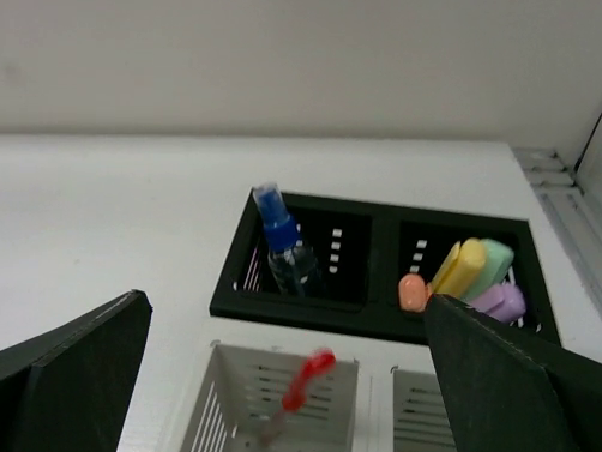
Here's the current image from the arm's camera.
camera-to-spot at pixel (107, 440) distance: 11.6 centimeters
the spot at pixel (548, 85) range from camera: 56.1 centimeters
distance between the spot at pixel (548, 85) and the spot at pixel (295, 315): 47.5 centimeters
